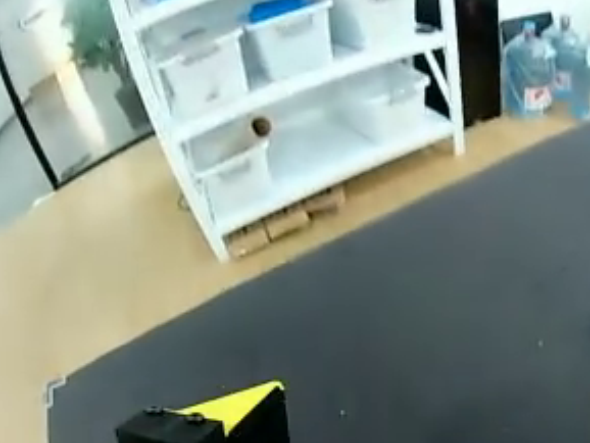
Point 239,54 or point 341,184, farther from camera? point 341,184
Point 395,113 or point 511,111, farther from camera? point 511,111
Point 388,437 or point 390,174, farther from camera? point 390,174
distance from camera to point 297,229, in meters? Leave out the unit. 1.73
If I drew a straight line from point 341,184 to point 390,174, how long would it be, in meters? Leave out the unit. 0.22
